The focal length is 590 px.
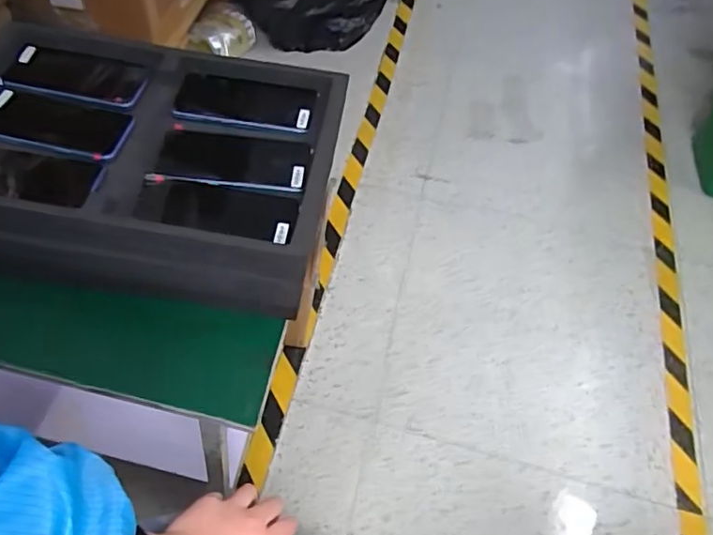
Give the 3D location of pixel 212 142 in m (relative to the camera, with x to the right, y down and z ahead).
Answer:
(-0.161, -0.139, 0.644)

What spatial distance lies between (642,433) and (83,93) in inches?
43.32

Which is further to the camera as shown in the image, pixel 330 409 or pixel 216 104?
pixel 330 409

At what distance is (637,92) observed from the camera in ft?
5.843

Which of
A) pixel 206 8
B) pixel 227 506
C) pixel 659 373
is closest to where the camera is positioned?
pixel 227 506

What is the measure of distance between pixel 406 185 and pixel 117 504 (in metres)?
1.186

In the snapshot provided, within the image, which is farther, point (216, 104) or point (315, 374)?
point (315, 374)

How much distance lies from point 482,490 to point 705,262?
0.776 m

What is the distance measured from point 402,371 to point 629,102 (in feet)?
3.593

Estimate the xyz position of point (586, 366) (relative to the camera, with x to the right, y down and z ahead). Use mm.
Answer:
(446, 197, 1216)

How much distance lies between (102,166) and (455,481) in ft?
2.593

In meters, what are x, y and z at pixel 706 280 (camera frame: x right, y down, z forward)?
(0.755, 0.031, 1.393)

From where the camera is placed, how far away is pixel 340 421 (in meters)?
1.073

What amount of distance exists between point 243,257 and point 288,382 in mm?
606

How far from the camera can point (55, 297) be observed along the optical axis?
591mm

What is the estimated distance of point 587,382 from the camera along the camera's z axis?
3.925 feet

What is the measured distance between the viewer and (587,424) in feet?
3.756

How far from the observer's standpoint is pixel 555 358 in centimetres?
121.7

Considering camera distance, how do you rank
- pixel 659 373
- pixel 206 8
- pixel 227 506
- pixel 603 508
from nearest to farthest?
pixel 227 506
pixel 603 508
pixel 659 373
pixel 206 8

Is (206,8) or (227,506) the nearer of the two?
(227,506)

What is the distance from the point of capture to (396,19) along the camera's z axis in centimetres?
183.6

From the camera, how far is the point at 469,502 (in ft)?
3.376

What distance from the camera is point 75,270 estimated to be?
22.30 inches
